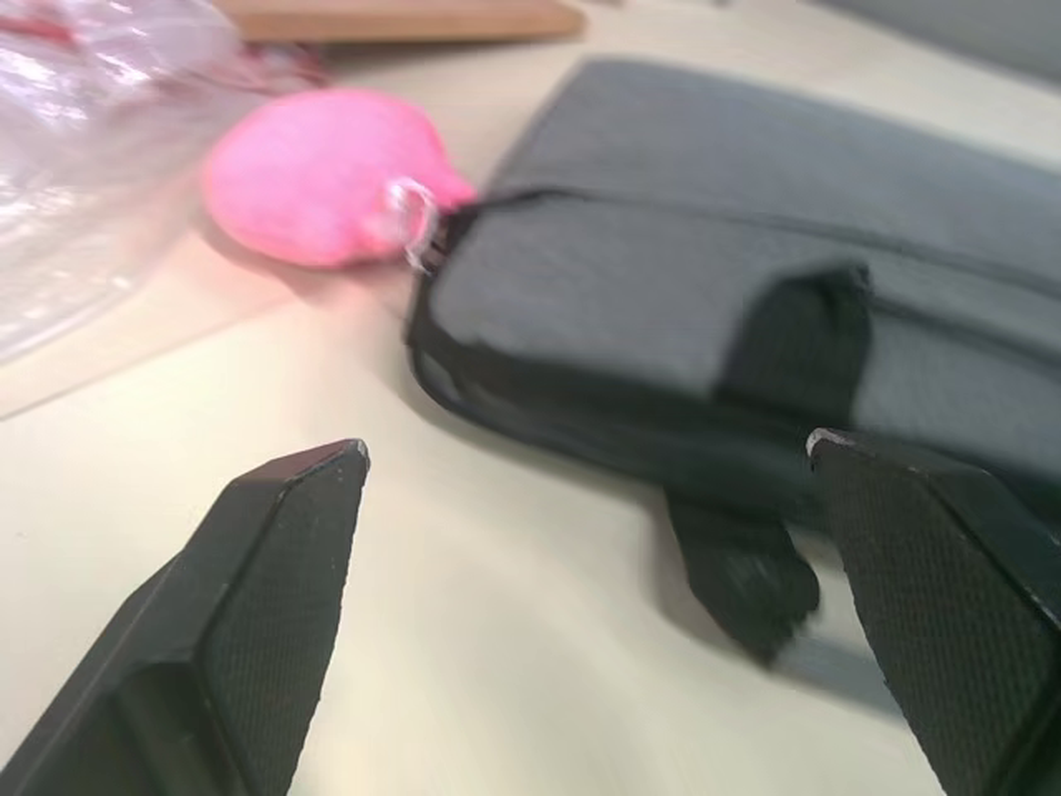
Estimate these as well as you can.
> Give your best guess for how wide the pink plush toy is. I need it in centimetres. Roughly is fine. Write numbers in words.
Ten centimetres
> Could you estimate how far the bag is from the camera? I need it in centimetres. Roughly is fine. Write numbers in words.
Twenty-three centimetres
